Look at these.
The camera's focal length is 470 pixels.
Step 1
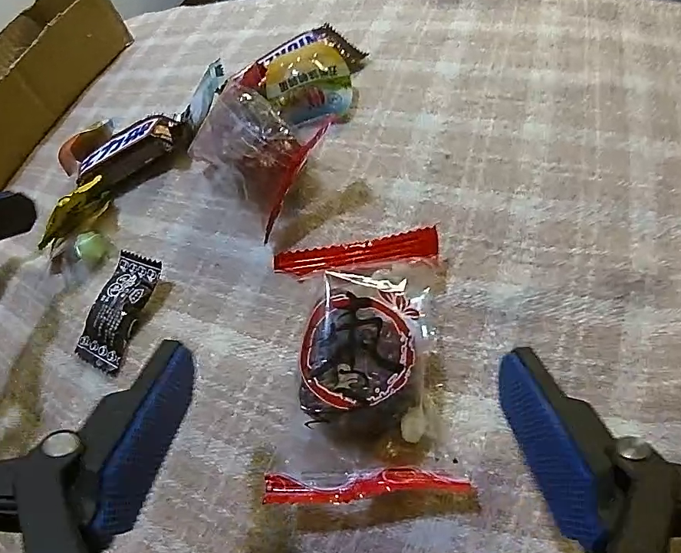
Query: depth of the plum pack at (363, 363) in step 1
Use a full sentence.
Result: From the lens, the plum pack at (363, 363) in step 1 is about 5.0 in away.
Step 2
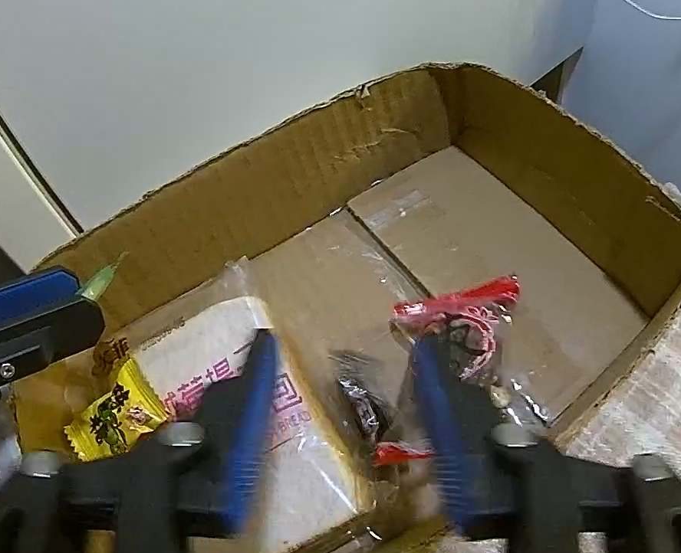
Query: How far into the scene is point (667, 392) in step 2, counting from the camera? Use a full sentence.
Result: Point (667, 392) in step 2 has a depth from the camera of 6.7 in.
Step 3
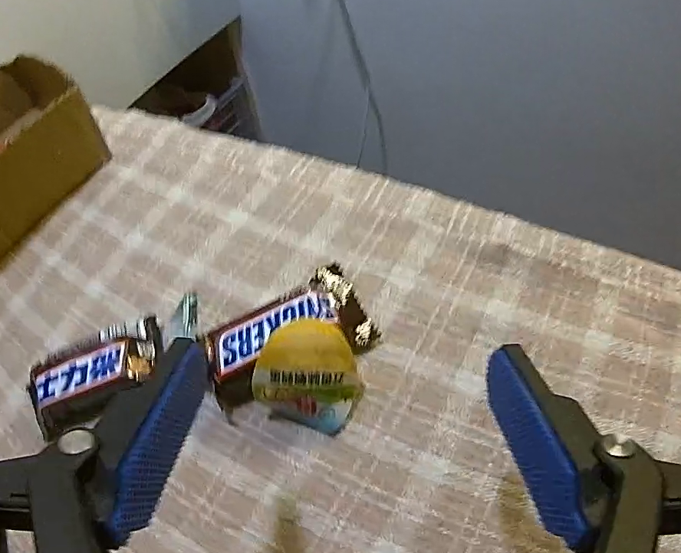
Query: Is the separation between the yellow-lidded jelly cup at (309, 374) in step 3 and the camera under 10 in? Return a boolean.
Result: True
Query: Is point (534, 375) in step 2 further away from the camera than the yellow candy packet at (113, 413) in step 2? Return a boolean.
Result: True
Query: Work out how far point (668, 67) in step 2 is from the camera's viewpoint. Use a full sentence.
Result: The range from the camera to point (668, 67) in step 2 is 17.6 in.
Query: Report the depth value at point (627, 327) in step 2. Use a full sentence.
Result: In camera coordinates, point (627, 327) in step 2 has a depth of 7.4 in.
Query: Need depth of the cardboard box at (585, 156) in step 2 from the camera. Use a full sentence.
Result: The estimated depth of the cardboard box at (585, 156) in step 2 from the camera is 7.4 in.
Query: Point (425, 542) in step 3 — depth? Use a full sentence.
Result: In camera coordinates, point (425, 542) in step 3 has a depth of 6.1 in.
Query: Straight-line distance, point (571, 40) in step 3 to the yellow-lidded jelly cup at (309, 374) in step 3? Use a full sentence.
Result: The 3D distance between point (571, 40) in step 3 and the yellow-lidded jelly cup at (309, 374) in step 3 comes to 20.6 in.
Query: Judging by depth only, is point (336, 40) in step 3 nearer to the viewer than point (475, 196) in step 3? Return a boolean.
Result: True
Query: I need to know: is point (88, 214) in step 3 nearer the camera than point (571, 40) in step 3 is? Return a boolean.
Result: True
